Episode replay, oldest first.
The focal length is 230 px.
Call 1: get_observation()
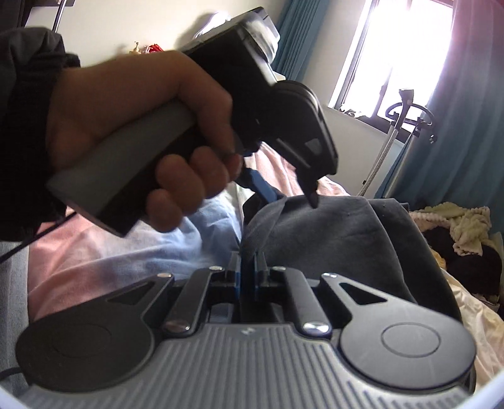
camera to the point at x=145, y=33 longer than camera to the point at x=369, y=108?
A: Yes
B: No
B
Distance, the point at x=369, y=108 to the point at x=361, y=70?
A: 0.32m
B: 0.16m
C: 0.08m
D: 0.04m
A
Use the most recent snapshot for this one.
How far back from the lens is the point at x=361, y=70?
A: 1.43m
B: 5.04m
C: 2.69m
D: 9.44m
A
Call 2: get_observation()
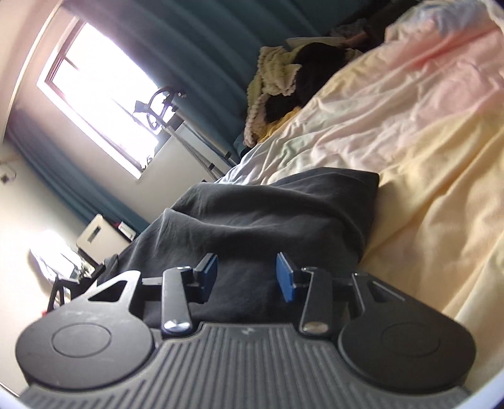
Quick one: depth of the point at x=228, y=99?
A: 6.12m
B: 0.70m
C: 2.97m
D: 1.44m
D
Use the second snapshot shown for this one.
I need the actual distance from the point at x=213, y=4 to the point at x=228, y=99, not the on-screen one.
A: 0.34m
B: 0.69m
B
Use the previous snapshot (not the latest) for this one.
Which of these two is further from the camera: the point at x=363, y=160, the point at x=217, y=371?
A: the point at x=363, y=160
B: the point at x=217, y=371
A
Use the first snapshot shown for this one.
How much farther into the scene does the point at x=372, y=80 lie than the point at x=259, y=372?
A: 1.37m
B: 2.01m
A
